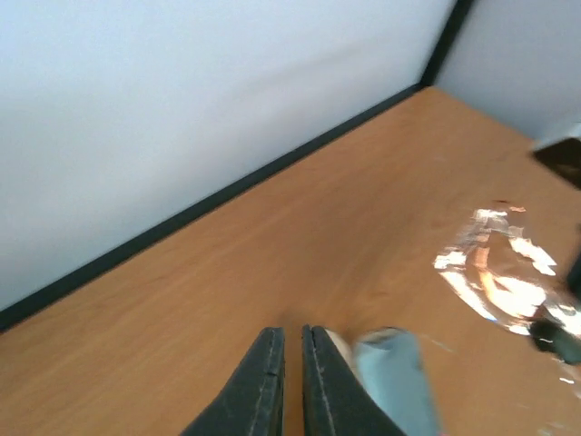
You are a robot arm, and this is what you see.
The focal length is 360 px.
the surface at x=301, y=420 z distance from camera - 29 cm
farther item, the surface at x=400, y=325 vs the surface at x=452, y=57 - the surface at x=452, y=57
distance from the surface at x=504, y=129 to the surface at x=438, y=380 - 52 cm
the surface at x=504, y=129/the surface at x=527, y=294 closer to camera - the surface at x=527, y=294
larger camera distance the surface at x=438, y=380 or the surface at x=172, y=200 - the surface at x=172, y=200
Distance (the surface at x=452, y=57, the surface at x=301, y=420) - 72 cm
